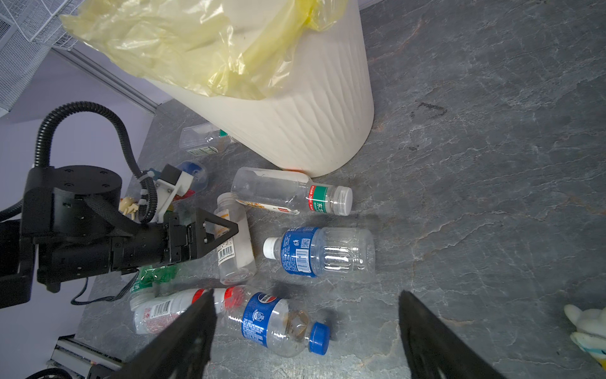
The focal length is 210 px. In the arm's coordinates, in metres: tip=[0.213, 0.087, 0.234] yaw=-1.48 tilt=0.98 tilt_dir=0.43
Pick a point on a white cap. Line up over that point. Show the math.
White cap: at (344, 195)
Where the gripper would land: (381, 291)
Error right in the image ≈ -0.026 m
Error up in the image ≈ 0.116 m
Image right, in the arm's axes = (cos(yaw), sin(yaw)) = (cos(-1.48), sin(-1.48)) = (0.091, -0.996)
Image up, in the arm's axes = (-sin(yaw), cos(yaw)) = (0.996, 0.091)
Move = error right × image right + error up × image up = -0.026 × (0.091, -0.996) + 0.116 × (0.996, 0.091) = (0.113, 0.036) m
Goal = tip + move = (0.213, 0.087) + (0.113, 0.036) = (0.326, 0.123) m
Length of the move = √(0.113² + 0.036²) = 0.119 m
Lined up before moving (within 0.02 m)? 0.119 ≥ 0.02, so no
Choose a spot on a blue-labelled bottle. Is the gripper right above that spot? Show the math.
Blue-labelled bottle: at (312, 251)
Where the gripper would land: (381, 291)
Error right in the image ≈ -0.069 m
Error up in the image ≈ 0.044 m
Image right, in the arm's axes = (cos(yaw), sin(yaw)) = (cos(-1.48), sin(-1.48)) = (0.091, -0.996)
Image up, in the arm's axes = (-sin(yaw), cos(yaw)) = (0.996, 0.091)
Move = error right × image right + error up × image up = -0.069 × (0.091, -0.996) + 0.044 × (0.996, 0.091) = (0.038, 0.073) m
Goal = tip + move = (0.213, 0.087) + (0.038, 0.073) = (0.251, 0.160) m
Length of the move = √(0.038² + 0.073²) = 0.082 m
Lined up (within 0.02 m)? 0.082 ≥ 0.02, so no
